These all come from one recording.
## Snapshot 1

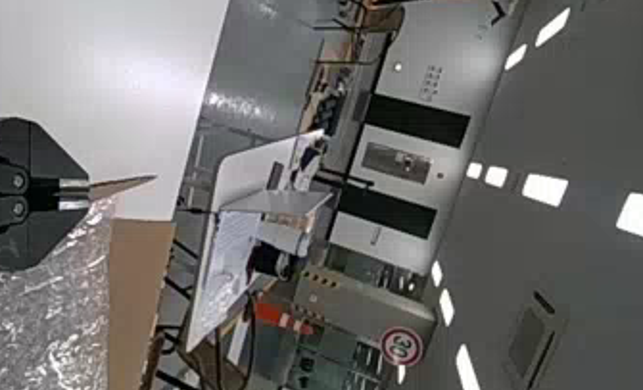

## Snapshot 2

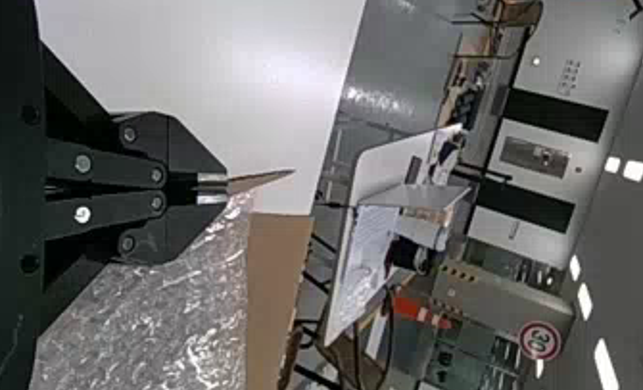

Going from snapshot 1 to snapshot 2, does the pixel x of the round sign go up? yes
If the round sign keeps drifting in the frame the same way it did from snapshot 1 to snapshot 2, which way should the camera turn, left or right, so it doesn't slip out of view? right
